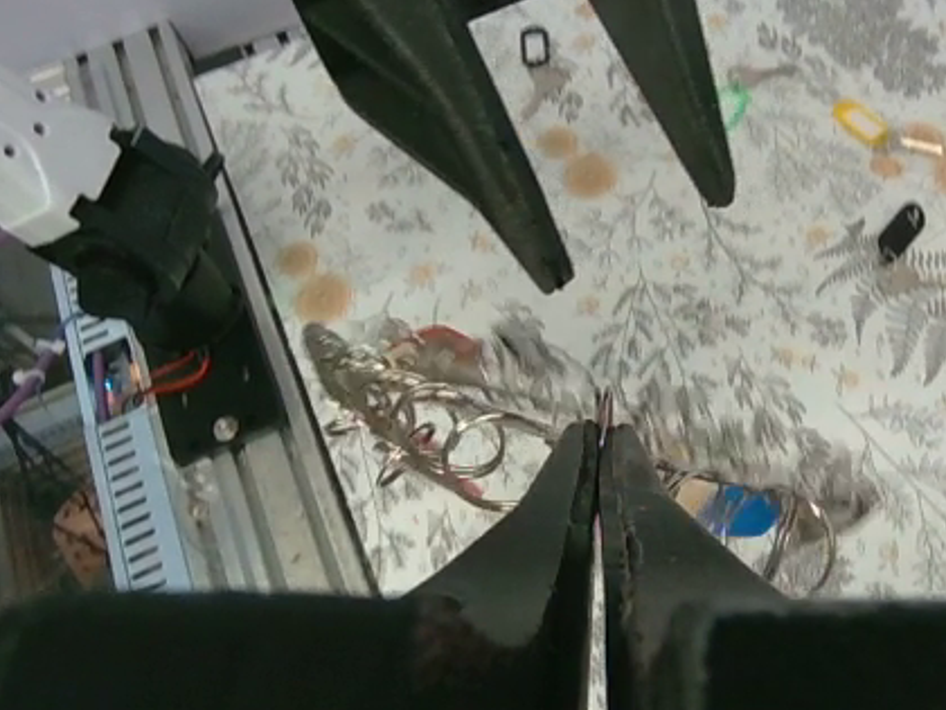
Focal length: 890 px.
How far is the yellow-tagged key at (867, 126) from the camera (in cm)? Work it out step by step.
True size ≈ 4.7 cm
Edge pixels: (836, 103), (887, 141)
Size in the image = √((887 − 836)² + (141 − 103)²) = 64 px
Depth = focal length × true size ÷ size in the image = 890 × 4.7 ÷ 64 = 65.4 cm
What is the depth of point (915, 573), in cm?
48.1
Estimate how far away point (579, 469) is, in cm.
11.9
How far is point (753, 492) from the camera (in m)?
0.507
